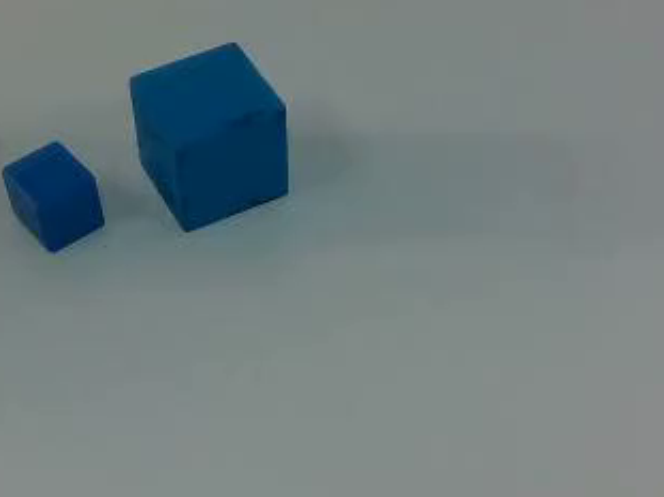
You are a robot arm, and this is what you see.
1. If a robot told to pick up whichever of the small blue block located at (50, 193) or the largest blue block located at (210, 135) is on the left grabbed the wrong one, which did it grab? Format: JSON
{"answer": "the largest blue block"}
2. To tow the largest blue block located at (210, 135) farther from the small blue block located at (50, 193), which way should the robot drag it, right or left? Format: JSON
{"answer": "right"}
